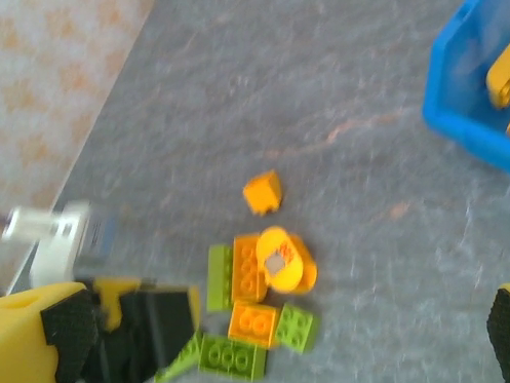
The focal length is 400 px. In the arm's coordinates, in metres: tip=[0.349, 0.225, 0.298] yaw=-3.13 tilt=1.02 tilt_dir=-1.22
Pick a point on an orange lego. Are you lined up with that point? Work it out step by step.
Orange lego: at (255, 322)
Where the gripper would land if it went straight down: (462, 341)
Gap right in the image ~ -0.178 m
Gap up in the image ~ 0.019 m
Image right, in the arm's axes = (cos(yaw), sin(yaw)) = (cos(-3.13), sin(-3.13)) = (-1.000, -0.012)
Image up, in the arm's axes = (-sin(yaw), cos(yaw)) = (0.012, -1.000)
Move = gap right * image right + gap up * image up = -0.178 * (-1.000, -0.012) + 0.019 * (0.012, -1.000) = (0.178, -0.017) m
Goal = tip + move = (0.349, 0.225) + (0.178, -0.017) = (0.527, 0.208) m
Length of the move = sqrt(0.178**2 + (-0.017)**2) = 0.179 m
Lined up (within 0.02 m)? 0.179 >= 0.02, so no
